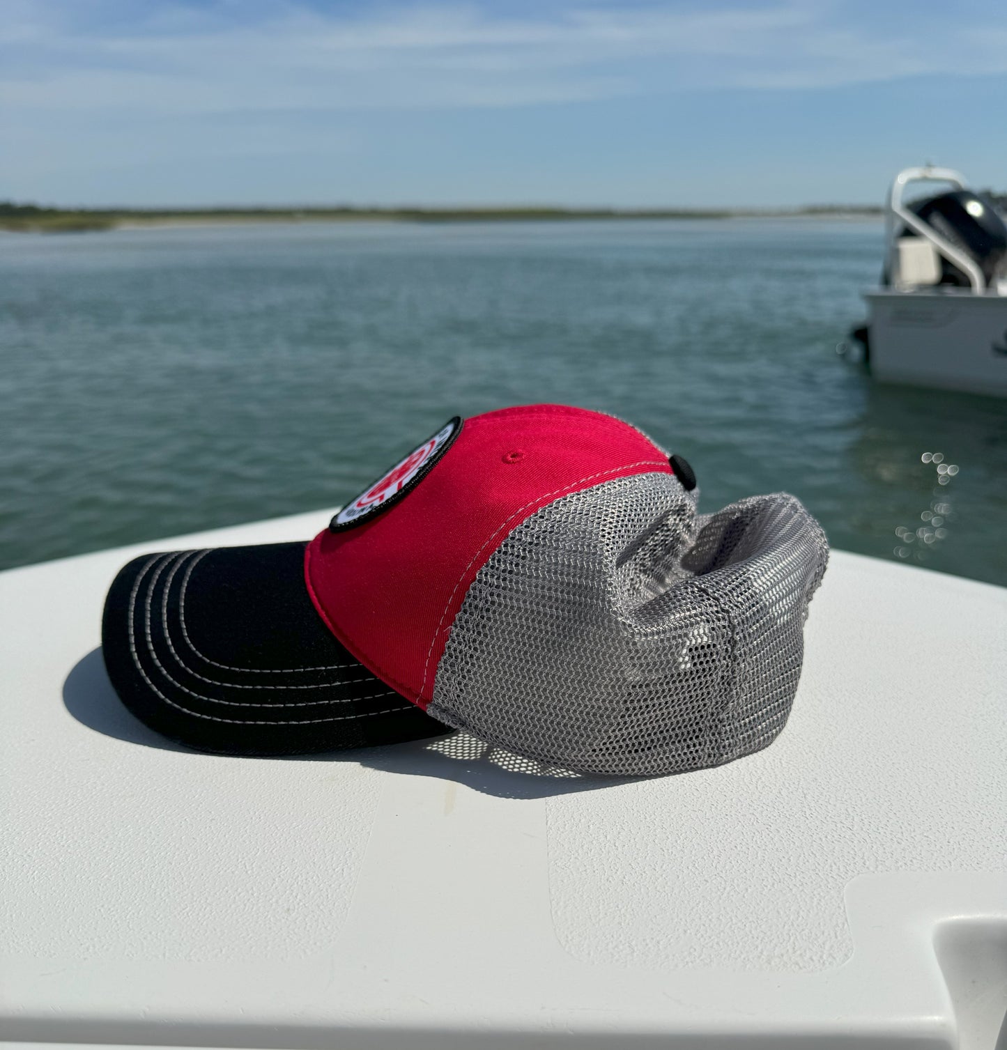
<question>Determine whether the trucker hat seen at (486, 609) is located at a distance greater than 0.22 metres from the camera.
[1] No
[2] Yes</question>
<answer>[2] Yes</answer>
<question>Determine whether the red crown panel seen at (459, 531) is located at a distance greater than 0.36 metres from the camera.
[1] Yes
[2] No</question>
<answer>[1] Yes</answer>
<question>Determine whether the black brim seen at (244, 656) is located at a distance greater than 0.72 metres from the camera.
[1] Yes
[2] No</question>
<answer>[2] No</answer>
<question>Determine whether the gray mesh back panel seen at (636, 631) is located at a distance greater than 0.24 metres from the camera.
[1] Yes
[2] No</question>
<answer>[1] Yes</answer>
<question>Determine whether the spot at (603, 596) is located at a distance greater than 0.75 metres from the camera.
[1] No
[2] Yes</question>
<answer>[1] No</answer>
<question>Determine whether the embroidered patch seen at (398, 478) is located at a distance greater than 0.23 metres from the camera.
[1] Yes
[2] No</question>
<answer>[1] Yes</answer>
